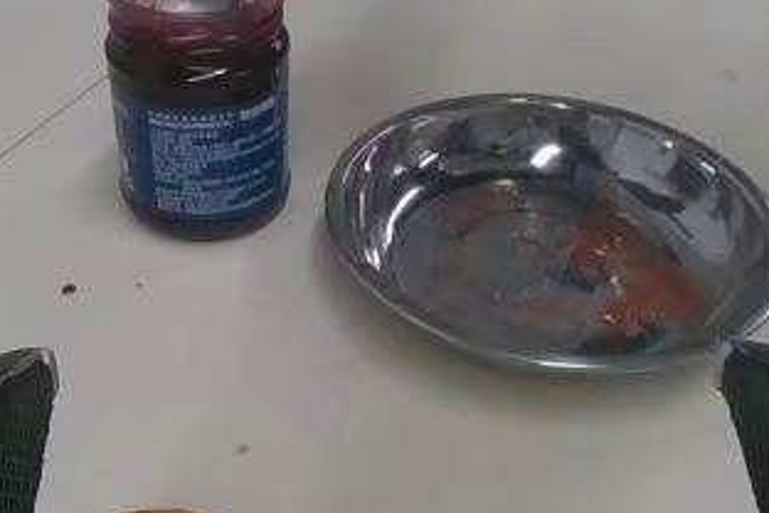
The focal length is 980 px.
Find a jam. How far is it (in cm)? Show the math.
Position in the image: (198, 82)
Opposite edges: (112, 93), (284, 93)
Size in pixels = 284 - 112 = 172 px
Real size ≈ 5.2 cm
Depth = focal length × real size / size in pixels = 980 × 5.2 / 172 = 29.6 cm
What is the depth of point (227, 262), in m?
0.315
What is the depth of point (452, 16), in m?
0.449
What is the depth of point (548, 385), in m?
0.274
